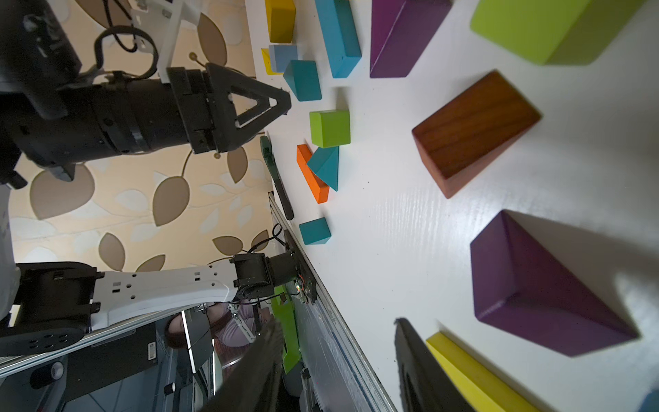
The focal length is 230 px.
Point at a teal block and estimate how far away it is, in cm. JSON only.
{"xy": [323, 162], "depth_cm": 25.0}
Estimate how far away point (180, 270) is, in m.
0.434
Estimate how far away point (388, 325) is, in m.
0.230
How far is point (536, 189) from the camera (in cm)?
9.7
